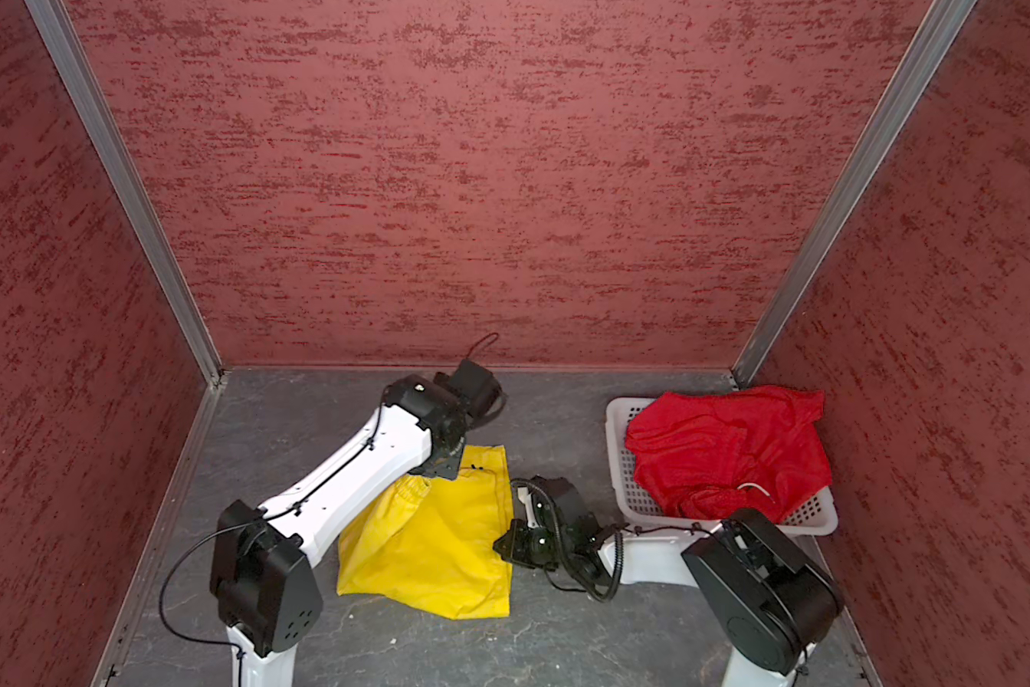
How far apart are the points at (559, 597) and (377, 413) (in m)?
0.517
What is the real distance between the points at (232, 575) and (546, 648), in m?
0.541
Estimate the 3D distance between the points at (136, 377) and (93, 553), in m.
0.306
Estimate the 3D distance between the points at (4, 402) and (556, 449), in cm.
87.9
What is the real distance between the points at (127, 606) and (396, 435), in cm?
68.9
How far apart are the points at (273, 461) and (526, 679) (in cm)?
60.6
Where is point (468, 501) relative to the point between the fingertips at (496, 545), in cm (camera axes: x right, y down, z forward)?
-4.7, -7.1, 4.4
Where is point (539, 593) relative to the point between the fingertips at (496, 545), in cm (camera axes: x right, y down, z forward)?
6.9, 6.8, -4.7
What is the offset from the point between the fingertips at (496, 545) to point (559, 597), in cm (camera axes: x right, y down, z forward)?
10.0, 7.5, -5.0
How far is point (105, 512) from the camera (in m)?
0.900
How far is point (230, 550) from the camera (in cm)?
49.3
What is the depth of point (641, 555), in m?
0.650
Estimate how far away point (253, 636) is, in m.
0.508
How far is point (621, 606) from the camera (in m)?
0.905
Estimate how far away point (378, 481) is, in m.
0.554
